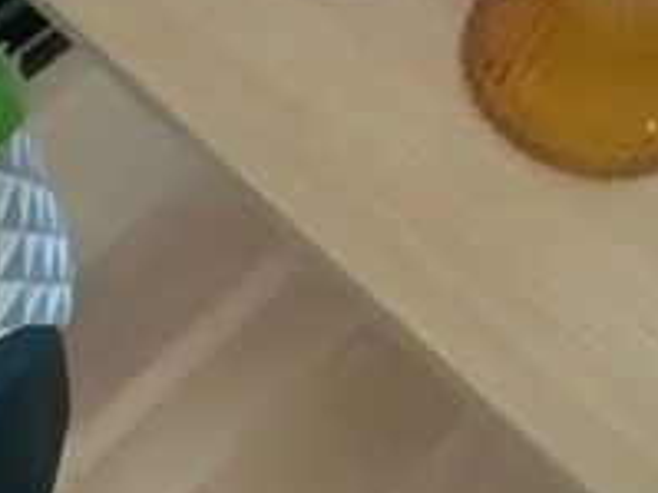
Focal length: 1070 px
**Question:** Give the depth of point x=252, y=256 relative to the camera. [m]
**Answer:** 0.421 m

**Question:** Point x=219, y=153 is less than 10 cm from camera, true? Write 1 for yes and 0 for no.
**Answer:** 0

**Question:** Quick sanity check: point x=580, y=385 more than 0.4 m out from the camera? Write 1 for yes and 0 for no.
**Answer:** 0

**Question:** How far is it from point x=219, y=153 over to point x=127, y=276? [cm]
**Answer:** 16.0 cm

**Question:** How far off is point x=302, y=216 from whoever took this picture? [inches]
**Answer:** 10.3 in

